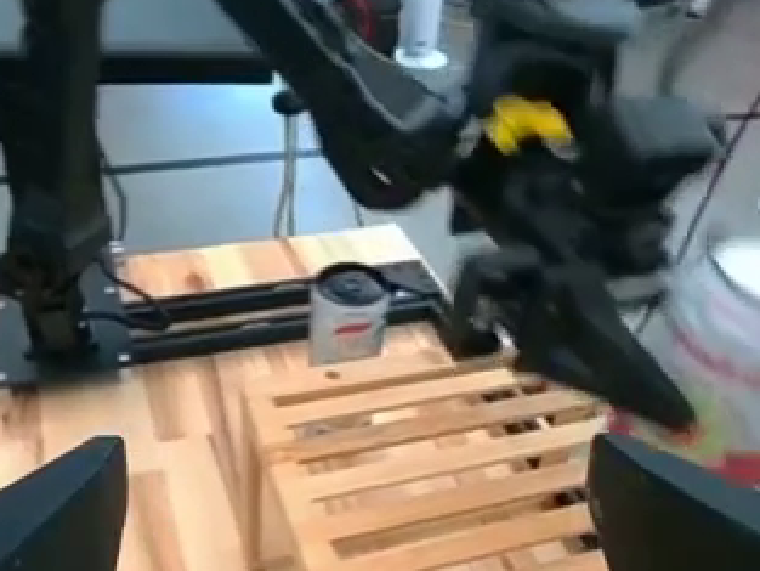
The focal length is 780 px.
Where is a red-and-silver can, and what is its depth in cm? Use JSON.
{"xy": [350, 295], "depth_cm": 57.1}
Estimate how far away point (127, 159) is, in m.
2.880
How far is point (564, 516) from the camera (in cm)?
39.8
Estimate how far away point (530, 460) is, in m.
0.434
